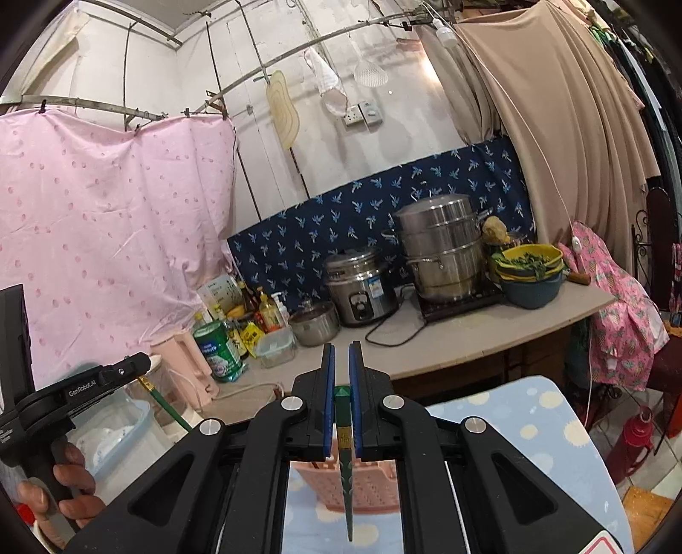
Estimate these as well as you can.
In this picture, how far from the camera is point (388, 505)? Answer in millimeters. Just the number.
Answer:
302
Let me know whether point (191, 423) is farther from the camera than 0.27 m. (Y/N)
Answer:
Y
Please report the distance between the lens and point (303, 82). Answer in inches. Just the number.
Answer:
41.6
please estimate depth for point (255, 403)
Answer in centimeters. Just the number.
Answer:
64.5
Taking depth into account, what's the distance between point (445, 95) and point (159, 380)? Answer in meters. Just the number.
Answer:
1.620
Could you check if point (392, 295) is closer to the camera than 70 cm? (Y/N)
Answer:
N
